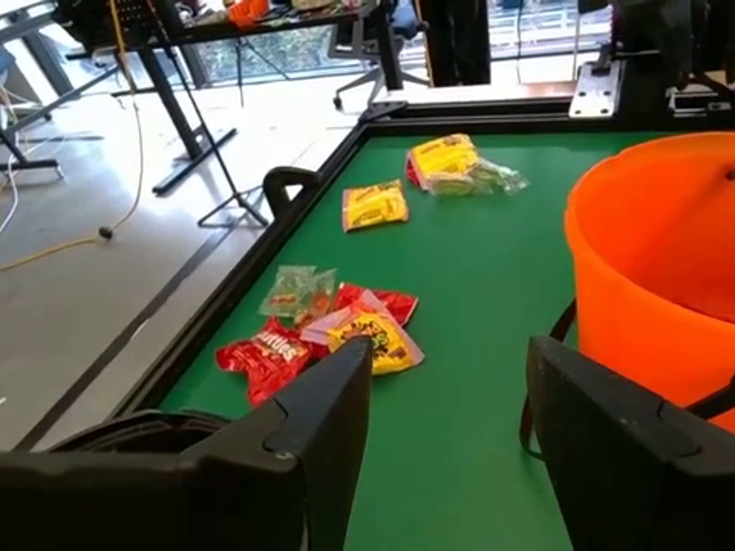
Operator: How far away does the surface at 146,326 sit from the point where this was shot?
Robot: About 1.93 meters.
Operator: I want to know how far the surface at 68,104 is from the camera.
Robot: About 4.46 meters.
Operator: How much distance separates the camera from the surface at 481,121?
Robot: About 0.65 meters.
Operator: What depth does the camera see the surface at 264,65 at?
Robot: About 3.74 meters.
